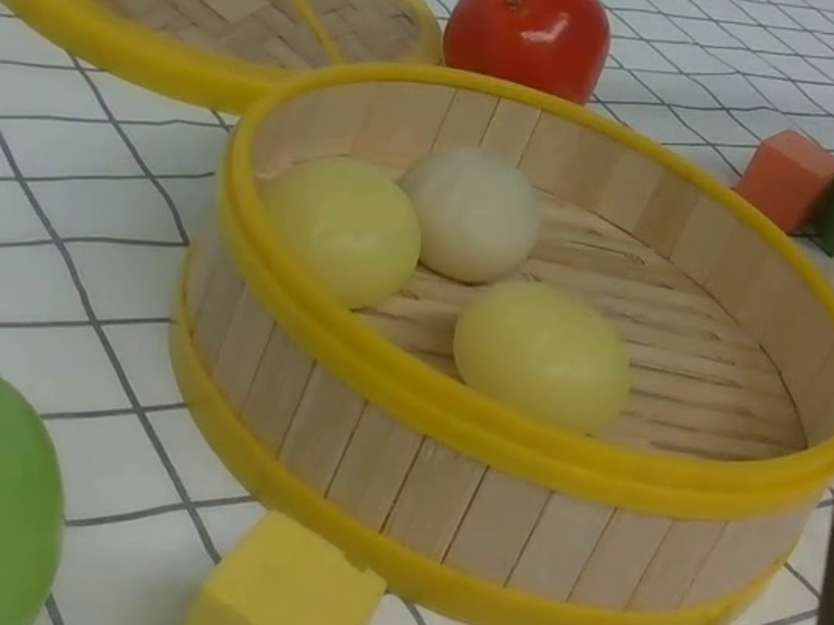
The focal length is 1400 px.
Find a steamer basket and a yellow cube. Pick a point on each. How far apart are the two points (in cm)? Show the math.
Steamer basket: pixel (600, 540), depth ~ 37.0 cm
Yellow cube: pixel (281, 610), depth ~ 32.0 cm
Offset in the image plane ~ 7.9 cm
Depth offset = 37.0 - 32.0 = 5.0 cm
Straight-line distance = sqrt(offset in the image plane**2 + depth offset**2) = sqrt(7.9**2 + 5.0**2) = 9.3 cm
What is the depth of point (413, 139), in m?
0.530
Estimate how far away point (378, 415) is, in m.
0.368
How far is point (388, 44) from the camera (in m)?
0.640
